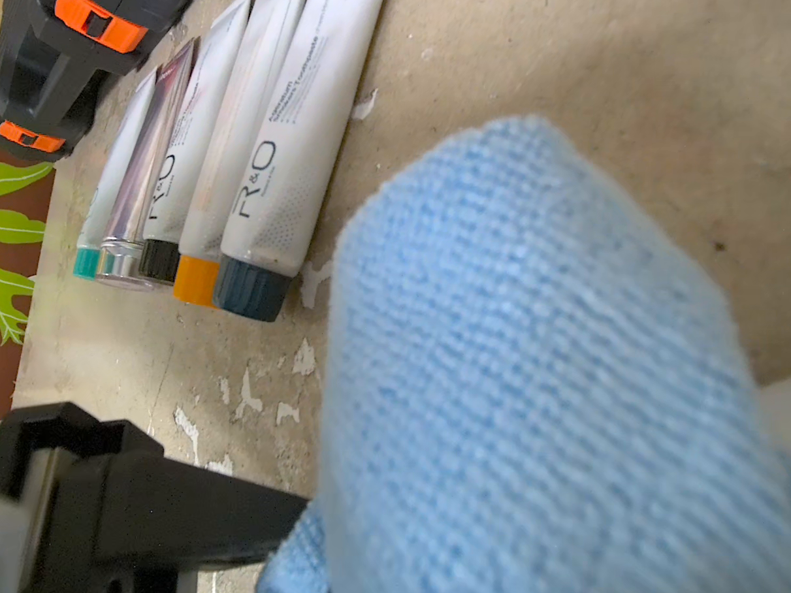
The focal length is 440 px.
A grasp on the cap near <251, 290> requires a jaw opening of about 2 centimeters.
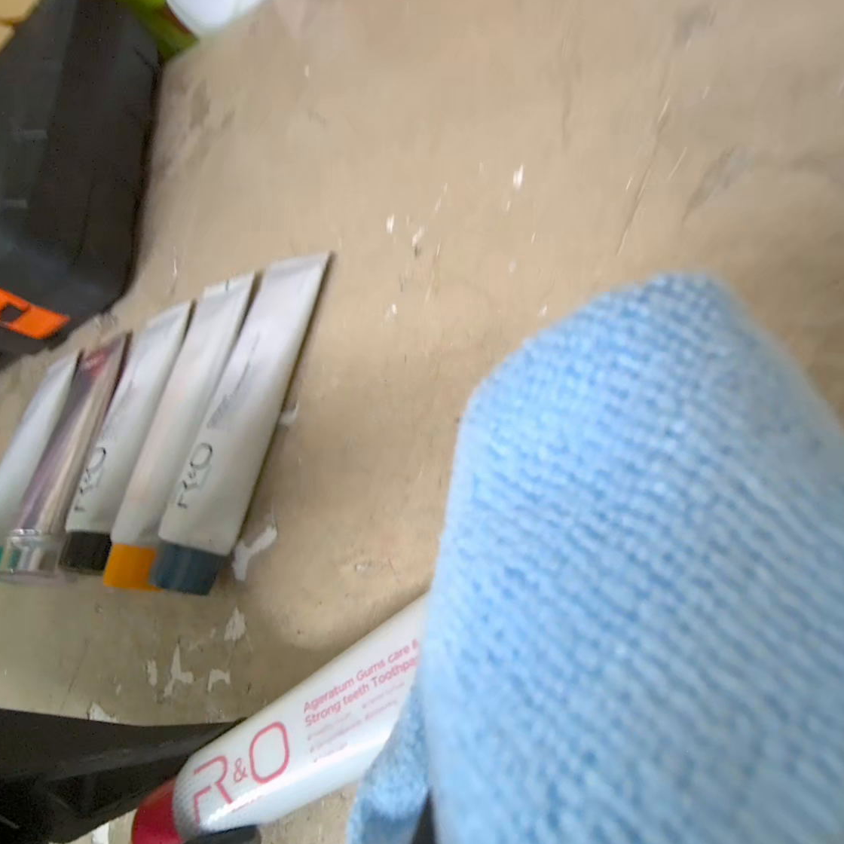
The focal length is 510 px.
A grasp on the tube near <220, 469> requires a jaw opening of about 3 centimeters.
